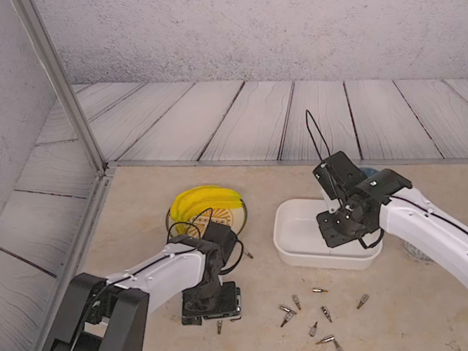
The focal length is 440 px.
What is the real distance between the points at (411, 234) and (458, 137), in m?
0.720
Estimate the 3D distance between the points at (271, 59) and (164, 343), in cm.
66.8
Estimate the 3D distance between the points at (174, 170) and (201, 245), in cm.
57.9
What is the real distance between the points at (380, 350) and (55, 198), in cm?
81.3
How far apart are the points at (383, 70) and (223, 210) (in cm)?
51.7
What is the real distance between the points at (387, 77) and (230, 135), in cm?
43.4
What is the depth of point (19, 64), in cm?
91.7
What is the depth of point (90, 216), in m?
1.161
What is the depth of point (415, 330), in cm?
92.6
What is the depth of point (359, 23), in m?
0.971
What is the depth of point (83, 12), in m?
0.946
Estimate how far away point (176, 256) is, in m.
0.640
